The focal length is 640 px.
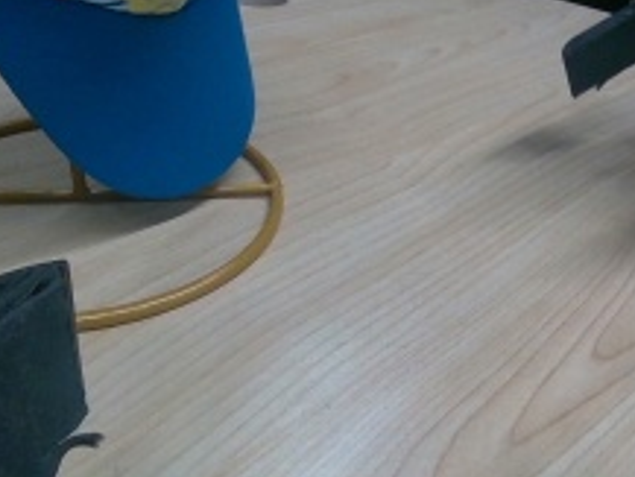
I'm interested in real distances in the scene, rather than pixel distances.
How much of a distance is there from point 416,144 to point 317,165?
5.8 centimetres

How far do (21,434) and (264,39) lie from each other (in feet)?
1.33

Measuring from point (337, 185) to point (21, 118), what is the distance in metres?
0.17

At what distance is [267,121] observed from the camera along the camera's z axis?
33.4 cm

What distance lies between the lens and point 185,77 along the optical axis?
233 millimetres

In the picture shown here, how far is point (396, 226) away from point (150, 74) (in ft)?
0.36

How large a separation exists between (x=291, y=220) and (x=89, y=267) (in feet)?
0.26

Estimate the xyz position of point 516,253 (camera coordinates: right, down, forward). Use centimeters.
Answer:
(7.7, 0.6, 24.7)

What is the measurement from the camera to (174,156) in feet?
0.79

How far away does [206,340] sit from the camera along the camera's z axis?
0.20 meters

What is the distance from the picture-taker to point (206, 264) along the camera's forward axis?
22.8 cm

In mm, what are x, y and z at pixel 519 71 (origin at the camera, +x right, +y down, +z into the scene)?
(134, -111, 428)

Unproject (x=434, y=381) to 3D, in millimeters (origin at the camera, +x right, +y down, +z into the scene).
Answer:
(35, 43, 187)

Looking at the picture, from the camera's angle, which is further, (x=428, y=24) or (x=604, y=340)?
(x=428, y=24)

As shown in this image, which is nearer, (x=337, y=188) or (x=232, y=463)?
(x=232, y=463)

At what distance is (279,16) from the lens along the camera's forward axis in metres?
0.50

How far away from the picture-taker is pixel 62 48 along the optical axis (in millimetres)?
204

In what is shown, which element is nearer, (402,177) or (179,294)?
(179,294)

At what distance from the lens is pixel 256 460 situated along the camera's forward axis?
0.526 feet

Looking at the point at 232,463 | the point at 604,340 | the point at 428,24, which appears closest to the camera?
the point at 232,463

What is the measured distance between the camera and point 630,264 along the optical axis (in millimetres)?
245

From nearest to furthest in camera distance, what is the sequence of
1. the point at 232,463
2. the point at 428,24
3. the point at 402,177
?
the point at 232,463, the point at 402,177, the point at 428,24

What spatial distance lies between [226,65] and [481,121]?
0.533ft
